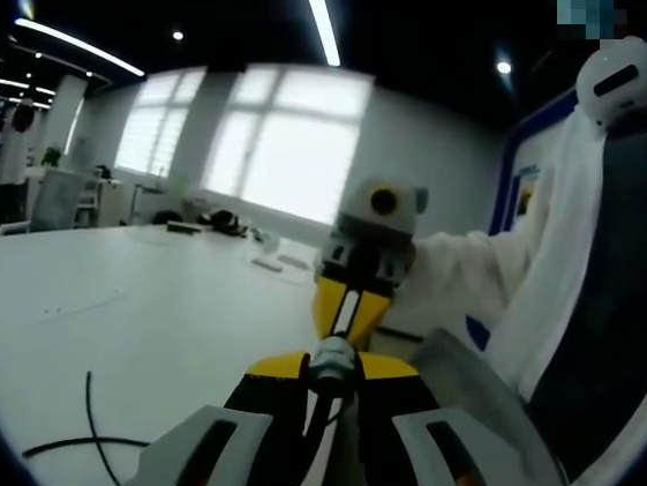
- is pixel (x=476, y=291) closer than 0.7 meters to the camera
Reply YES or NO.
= YES
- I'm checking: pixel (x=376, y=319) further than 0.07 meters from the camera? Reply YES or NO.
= YES
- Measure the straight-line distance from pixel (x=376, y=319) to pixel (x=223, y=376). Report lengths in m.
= 0.36
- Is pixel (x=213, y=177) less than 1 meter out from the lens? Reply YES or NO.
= NO
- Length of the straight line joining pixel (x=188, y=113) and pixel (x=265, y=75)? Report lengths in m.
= 1.15
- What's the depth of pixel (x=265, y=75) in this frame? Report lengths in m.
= 2.36
